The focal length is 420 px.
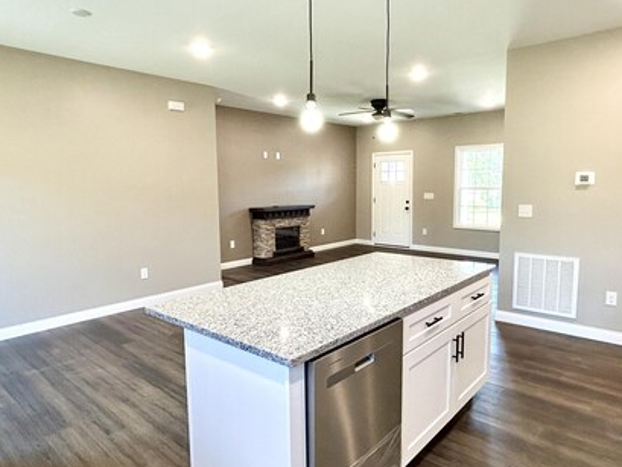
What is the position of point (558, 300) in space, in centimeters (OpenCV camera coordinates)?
(233, 63, 387)

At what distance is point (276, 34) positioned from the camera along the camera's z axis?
3.60 meters

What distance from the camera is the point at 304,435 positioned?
142cm

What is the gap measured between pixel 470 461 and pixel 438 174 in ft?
21.7

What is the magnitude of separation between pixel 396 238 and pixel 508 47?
209 inches

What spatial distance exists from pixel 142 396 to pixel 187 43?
295 cm

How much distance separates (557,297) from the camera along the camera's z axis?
3.87 m

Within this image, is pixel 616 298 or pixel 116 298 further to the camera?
pixel 116 298

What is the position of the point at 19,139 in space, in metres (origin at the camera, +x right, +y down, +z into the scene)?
(-2.68, -0.87, 3.96)

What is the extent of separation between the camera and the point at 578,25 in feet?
10.9

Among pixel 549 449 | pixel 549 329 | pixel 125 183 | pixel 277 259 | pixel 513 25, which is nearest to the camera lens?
pixel 549 449

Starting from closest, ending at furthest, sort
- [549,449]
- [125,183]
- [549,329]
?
[549,449]
[549,329]
[125,183]

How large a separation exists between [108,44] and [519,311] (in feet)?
15.1

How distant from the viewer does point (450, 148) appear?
310 inches

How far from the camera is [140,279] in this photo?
491 centimetres

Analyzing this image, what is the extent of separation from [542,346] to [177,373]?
120 inches

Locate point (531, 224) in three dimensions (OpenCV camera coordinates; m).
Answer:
(2.13, -0.09, 3.99)

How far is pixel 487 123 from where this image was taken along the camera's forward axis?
7399 millimetres

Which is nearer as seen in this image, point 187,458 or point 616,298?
point 187,458

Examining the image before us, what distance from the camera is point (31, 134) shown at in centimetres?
403

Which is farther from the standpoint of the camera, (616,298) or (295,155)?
(295,155)

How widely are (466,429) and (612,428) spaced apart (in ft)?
2.76

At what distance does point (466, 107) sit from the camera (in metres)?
7.01
